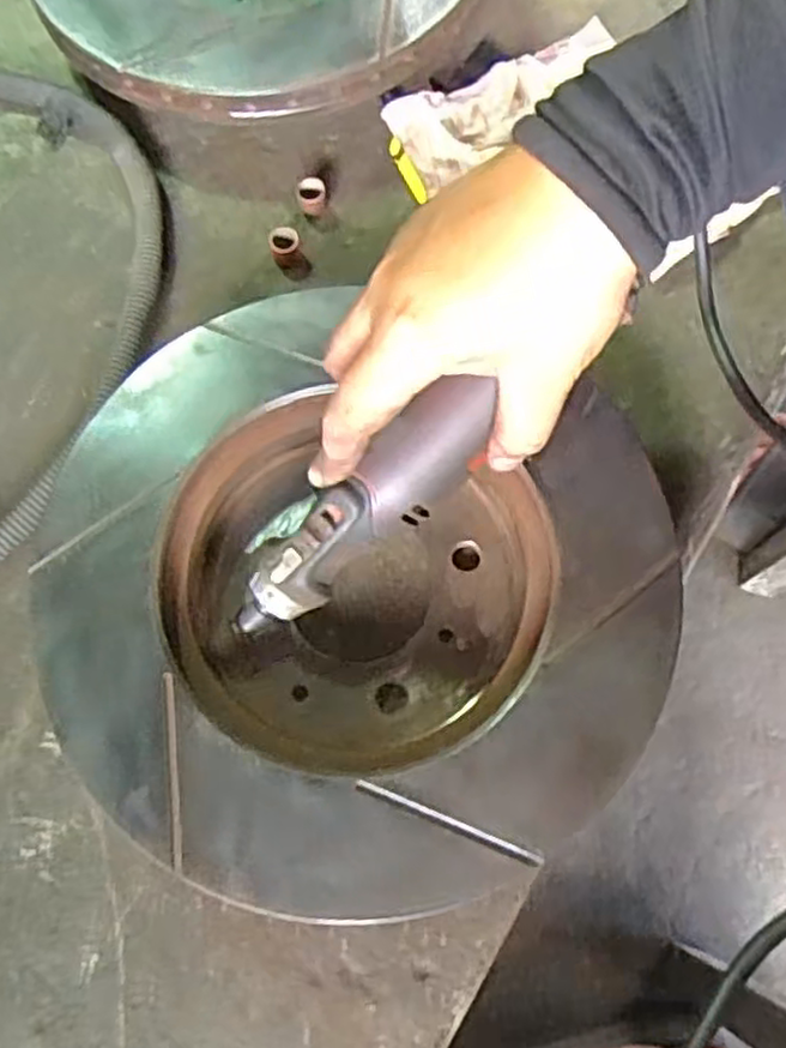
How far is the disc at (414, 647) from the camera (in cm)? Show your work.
Endpoints: (32, 602), (682, 602)
Physical size ≈ 27.1 cm
Apparent size = 682 - 32 = 650 px
Focal length ≈ 830 px
Distance from the camera = focal length × physical size / apparent size = 830 × 27.1 / 650 = 34.6 cm
